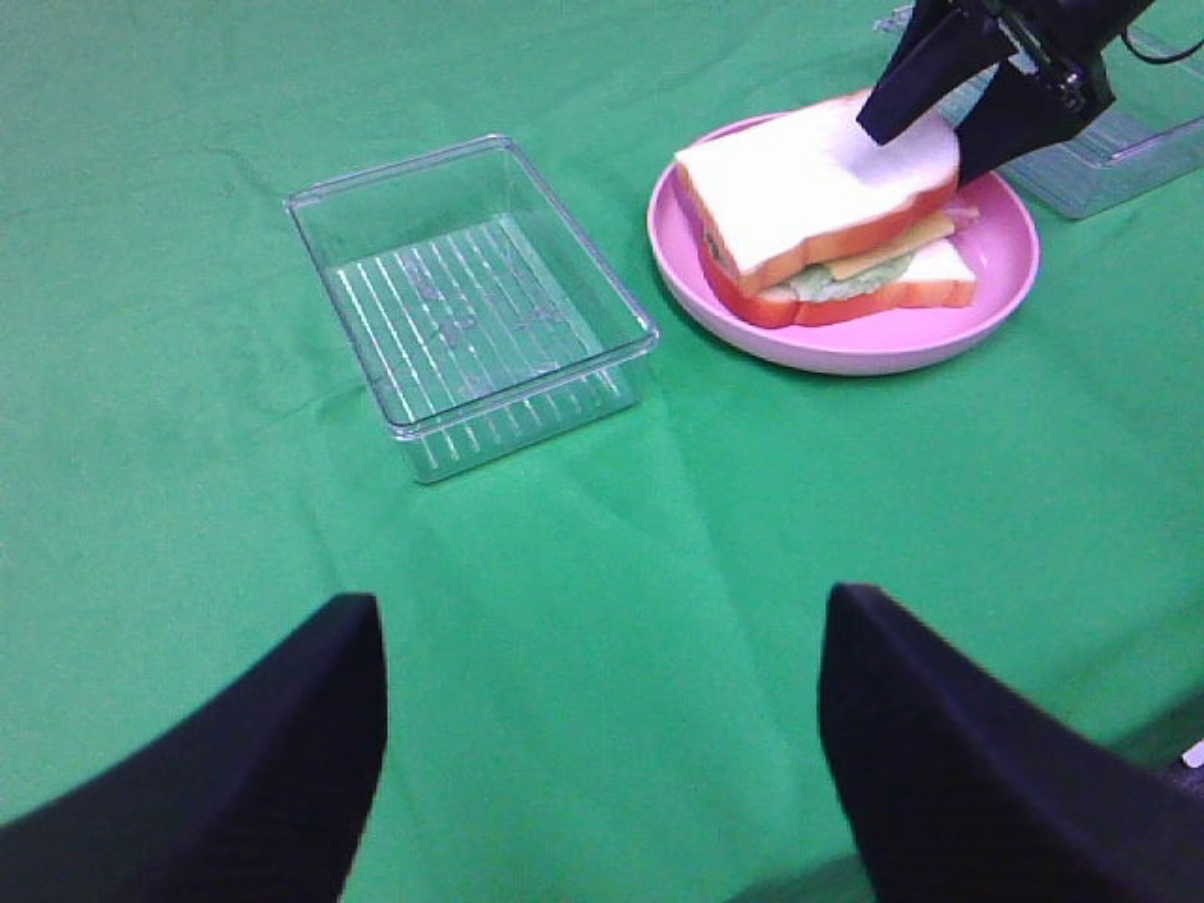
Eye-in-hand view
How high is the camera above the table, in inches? Approximately 14.0 inches.
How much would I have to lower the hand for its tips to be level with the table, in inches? Approximately 9.6 inches.
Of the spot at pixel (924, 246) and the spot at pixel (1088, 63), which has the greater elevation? The spot at pixel (1088, 63).
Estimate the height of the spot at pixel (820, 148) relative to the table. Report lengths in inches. Approximately 2.4 inches.
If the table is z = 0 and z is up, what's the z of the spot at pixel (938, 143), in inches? Approximately 2.8 inches.
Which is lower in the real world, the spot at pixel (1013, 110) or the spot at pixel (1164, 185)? The spot at pixel (1164, 185).
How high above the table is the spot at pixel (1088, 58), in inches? Approximately 5.4 inches.
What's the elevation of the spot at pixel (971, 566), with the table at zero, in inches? Approximately 0.0 inches.
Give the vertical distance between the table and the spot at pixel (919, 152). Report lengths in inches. Approximately 2.7 inches.
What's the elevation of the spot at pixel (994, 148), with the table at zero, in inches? Approximately 3.1 inches.
